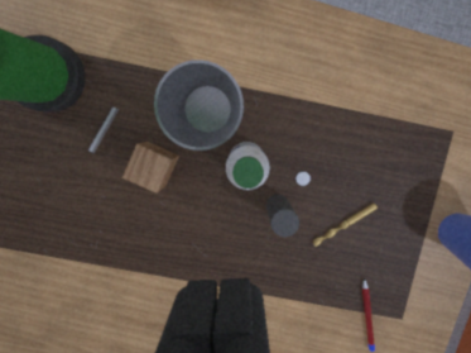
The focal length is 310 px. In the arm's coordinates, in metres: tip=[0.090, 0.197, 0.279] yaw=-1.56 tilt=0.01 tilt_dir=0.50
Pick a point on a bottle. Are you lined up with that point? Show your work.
Bottle: pixel (246, 166)
Where the gripper would land: (235, 184)
Offset right in the picture ≈ 0.013 m
Offset up in the picture ≈ 0.024 m
Picture right, in the arm's axes = (cos(yaw), sin(yaw)) = (cos(-1.56), sin(-1.56)) = (0.011, -1.000)
Picture up, in the arm's axes = (-sin(yaw), cos(yaw)) = (1.000, 0.011)
Move = offset right × picture right + offset up × picture up = 0.013 × (0.011, -1.000) + 0.024 × (1.000, 0.011) = (0.024, -0.013) m
New position = tip + move = (0.090, 0.197) + (0.024, -0.013) = (0.114, 0.184) m
Length of the move = √(0.024² + (-0.013)²) = 0.027 m
Lined up (within 0.02 m)? 0.027 ≥ 0.02, so no
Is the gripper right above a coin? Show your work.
Coin: pixel (302, 179)
Where the gripper would land: (235, 184)
Offset right in the picture ≈ 0.087 m
Offset up in the picture ≈ -0.011 m
Picture right, in the arm's axes = (cos(yaw), sin(yaw)) = (cos(-1.56), sin(-1.56)) = (0.011, -1.000)
Picture up, in the arm's axes = (-sin(yaw), cos(yaw)) = (1.000, 0.011)
Move = offset right × picture right + offset up × picture up = 0.087 × (0.011, -1.000) + (-0.011) × (1.000, 0.011) = (-0.010, -0.087) m
New position = tip + move = (0.090, 0.197) + (-0.010, -0.087) = (0.080, 0.110) m
Length of the move = √((-0.010)² + (-0.087)²) = 0.088 m
Lined up (within 0.02 m)? 0.088 ≥ 0.02, so no
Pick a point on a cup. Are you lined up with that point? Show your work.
Cup: pixel (198, 105)
Where the gripper would land: (235, 184)
Offset right in the picture ≈ -0.044 m
Offset up in the picture ≈ 0.088 m
Picture right, in the arm's axes = (cos(yaw), sin(yaw)) = (cos(-1.56), sin(-1.56)) = (0.011, -1.000)
Picture up, in the arm's axes = (-sin(yaw), cos(yaw)) = (1.000, 0.011)
Move = offset right × picture right + offset up × picture up = -0.044 × (0.011, -1.000) + 0.088 × (1.000, 0.011) = (0.088, 0.045) m
New position = tip + move = (0.090, 0.197) + (0.088, 0.045) = (0.178, 0.242) m
Length of the move = √(0.088² + 0.045²) = 0.099 m
Lined up (within 0.02 m)? 0.099 ≥ 0.02, so no
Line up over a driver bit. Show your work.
Driver bit: pixel (104, 129)
Where the gripper would land: (235, 184)
Offset right in the picture ≈ -0.164 m
Offset up in the picture ≈ 0.062 m
Picture right, in the arm's axes = (cos(yaw), sin(yaw)) = (cos(-1.56), sin(-1.56)) = (0.011, -1.000)
Picture up, in the arm's axes = (-sin(yaw), cos(yaw)) = (1.000, 0.011)
Move = offset right × picture right + offset up × picture up = -0.164 × (0.011, -1.000) + 0.062 × (1.000, 0.011) = (0.060, 0.165) m
New position = tip + move = (0.090, 0.197) + (0.060, 0.165) = (0.150, 0.362) m
Length of the move = √(0.060² + 0.165²) = 0.176 m
Lined up before moving (within 0.02 m)? 0.176 ≥ 0.02, so no
